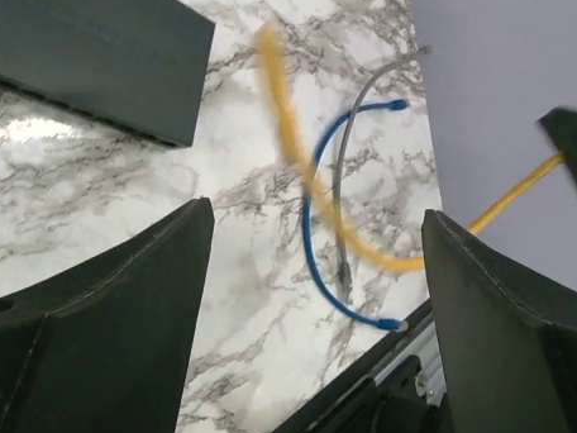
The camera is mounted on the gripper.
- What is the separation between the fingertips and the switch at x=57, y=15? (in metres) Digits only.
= 0.226
